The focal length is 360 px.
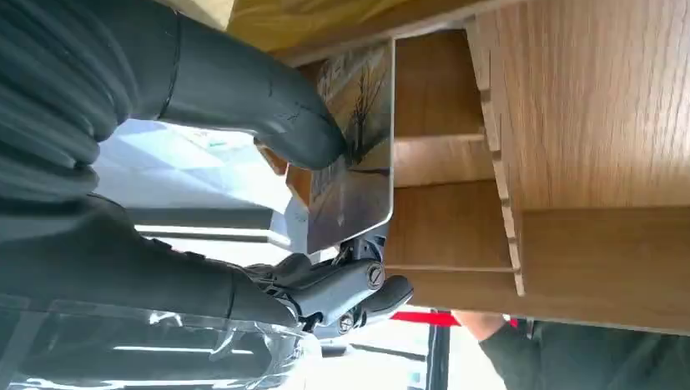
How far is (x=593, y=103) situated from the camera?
0.522 feet

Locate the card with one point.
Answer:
(354, 152)

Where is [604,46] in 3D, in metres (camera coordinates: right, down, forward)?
(0.101, -0.058, 0.139)

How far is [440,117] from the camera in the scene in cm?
13.8

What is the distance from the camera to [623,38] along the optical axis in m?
0.14

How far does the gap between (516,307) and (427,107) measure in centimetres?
13.4

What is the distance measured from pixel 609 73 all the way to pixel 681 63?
0.02 m

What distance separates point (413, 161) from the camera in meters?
0.21

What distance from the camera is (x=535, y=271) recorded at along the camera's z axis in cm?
20.8

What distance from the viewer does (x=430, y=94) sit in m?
0.14

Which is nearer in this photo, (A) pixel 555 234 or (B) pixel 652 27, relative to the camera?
(B) pixel 652 27

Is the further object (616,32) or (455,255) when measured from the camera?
(455,255)

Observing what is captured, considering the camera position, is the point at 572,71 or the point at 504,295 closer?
the point at 572,71

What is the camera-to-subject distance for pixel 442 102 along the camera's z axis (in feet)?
0.46

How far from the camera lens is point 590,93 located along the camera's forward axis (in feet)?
0.51

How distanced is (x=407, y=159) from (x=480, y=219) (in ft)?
0.18

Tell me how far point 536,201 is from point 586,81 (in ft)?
0.29

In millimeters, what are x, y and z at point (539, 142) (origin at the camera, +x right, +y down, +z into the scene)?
(100, -27, 184)
